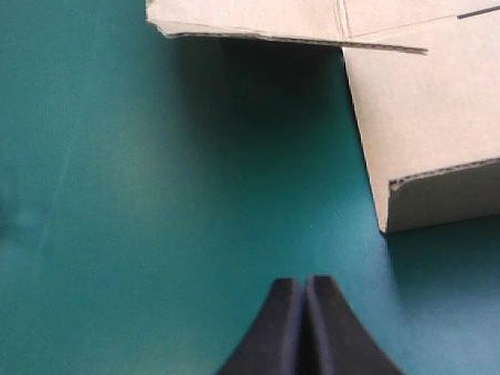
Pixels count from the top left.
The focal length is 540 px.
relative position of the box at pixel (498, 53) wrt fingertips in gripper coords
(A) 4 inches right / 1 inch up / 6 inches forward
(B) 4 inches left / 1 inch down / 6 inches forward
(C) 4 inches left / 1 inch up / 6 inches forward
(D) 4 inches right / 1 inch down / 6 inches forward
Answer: (A) 4 inches right / 1 inch up / 6 inches forward
